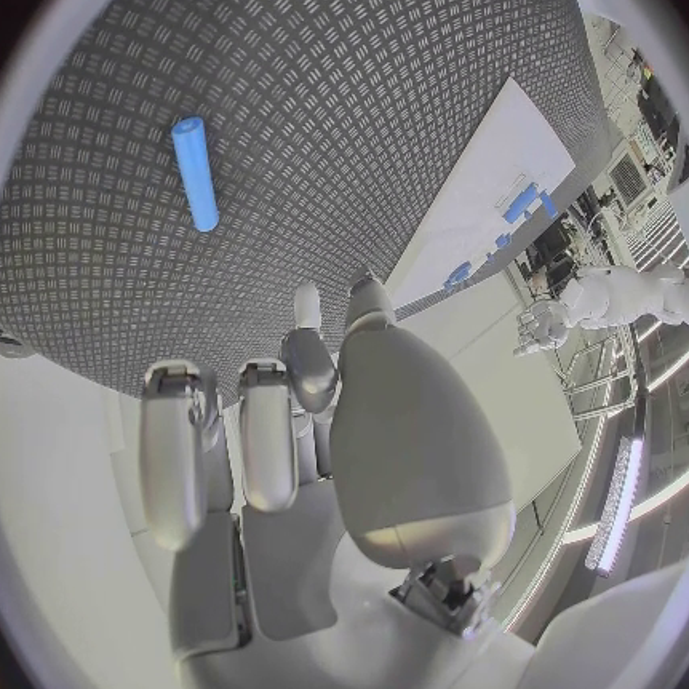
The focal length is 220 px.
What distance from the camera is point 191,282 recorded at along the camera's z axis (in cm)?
14.2

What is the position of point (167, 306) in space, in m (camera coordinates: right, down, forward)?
(-0.146, -0.026, 0.142)

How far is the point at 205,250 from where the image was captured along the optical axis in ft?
0.43

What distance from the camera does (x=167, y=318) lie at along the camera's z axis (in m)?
0.15

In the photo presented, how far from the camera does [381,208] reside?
0.19 metres

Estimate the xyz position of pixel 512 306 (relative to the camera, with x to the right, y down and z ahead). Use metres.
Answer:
(1.036, -0.196, 1.085)

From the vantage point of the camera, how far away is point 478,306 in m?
1.16

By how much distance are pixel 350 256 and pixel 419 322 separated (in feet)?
3.70

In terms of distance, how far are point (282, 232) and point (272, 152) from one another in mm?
60

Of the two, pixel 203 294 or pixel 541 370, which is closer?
pixel 203 294

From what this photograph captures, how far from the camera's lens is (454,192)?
0.20 metres

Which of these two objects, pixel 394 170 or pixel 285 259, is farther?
pixel 285 259

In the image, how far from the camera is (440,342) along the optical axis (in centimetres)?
122.8

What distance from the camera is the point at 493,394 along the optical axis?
1118 mm

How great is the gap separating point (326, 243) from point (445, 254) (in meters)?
0.25

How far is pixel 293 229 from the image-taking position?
161mm

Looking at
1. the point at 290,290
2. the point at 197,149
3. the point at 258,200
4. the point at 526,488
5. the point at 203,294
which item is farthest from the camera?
the point at 526,488

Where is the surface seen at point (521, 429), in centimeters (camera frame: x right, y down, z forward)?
(111.3, 42.5, 103.8)

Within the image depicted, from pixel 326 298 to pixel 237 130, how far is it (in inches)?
8.51

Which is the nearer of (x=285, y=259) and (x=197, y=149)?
(x=197, y=149)

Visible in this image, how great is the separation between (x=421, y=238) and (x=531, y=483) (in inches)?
62.90

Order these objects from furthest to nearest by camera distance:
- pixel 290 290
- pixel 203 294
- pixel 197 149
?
1. pixel 290 290
2. pixel 203 294
3. pixel 197 149
